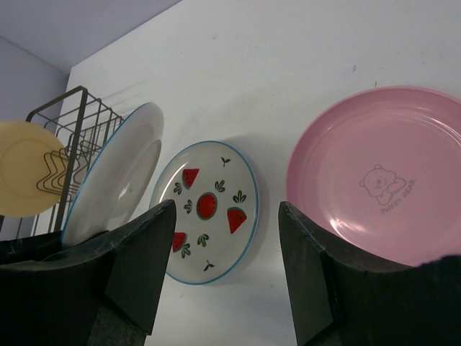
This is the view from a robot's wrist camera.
Would the NumPy slice img[:, :img.shape[1] // 2] include the part of the upright watermelon plate at 115,180?
yes
Sharing only one half of the picture, right or left, which half would mostly leave out the upright watermelon plate at 115,180?
right
